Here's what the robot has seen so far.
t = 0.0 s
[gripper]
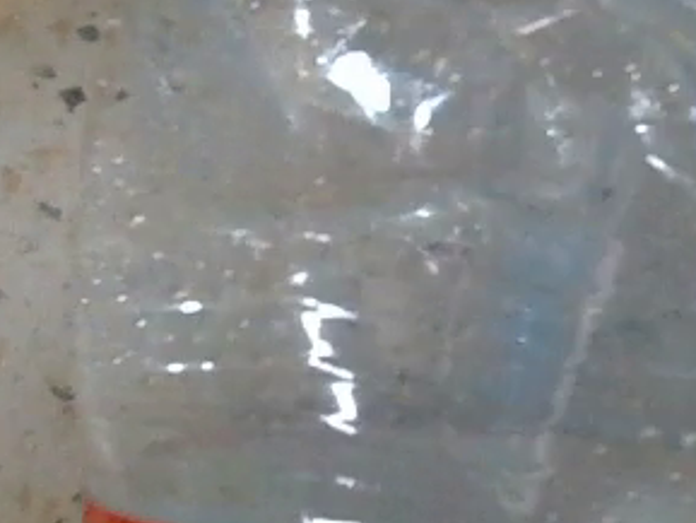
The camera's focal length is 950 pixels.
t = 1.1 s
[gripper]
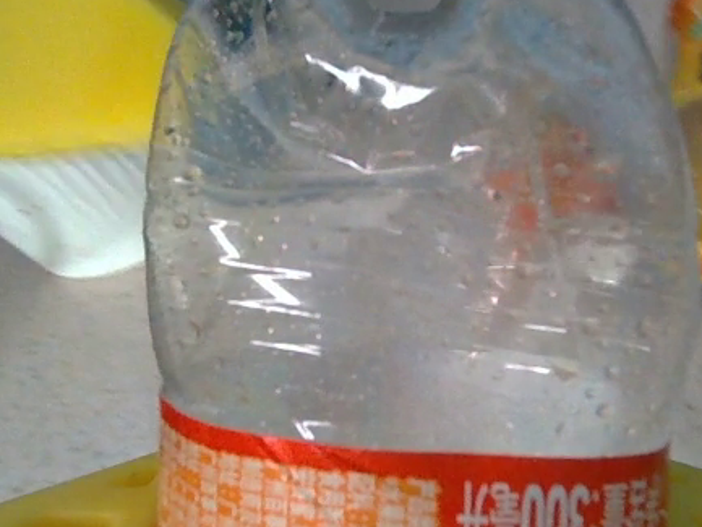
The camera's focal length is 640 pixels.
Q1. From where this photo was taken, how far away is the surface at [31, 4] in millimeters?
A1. 116

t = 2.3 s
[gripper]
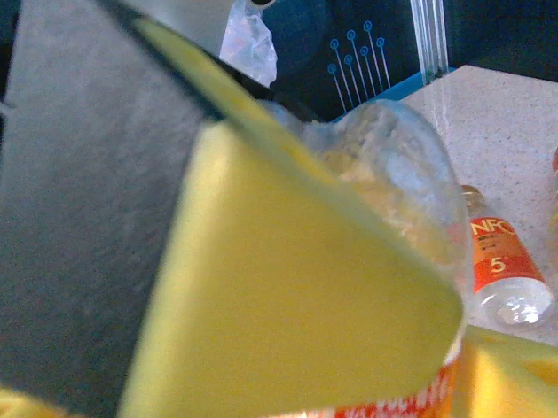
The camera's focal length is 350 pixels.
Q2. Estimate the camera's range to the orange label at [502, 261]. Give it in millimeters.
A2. 273

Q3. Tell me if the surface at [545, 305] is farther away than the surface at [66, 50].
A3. Yes.

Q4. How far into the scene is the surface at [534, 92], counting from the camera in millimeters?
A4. 520

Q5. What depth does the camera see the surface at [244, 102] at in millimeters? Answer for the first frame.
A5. 95

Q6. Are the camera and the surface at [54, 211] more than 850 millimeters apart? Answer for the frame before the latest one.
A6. No.

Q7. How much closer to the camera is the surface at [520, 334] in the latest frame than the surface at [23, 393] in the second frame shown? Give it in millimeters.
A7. 145

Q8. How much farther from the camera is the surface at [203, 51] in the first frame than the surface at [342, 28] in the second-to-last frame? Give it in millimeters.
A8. 24

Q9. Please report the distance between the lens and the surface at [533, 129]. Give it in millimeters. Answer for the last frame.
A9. 461

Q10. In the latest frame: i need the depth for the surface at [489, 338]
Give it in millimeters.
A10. 77

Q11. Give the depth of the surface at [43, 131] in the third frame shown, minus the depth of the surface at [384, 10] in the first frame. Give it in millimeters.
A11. -61

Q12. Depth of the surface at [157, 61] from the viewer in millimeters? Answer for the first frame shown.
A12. 100

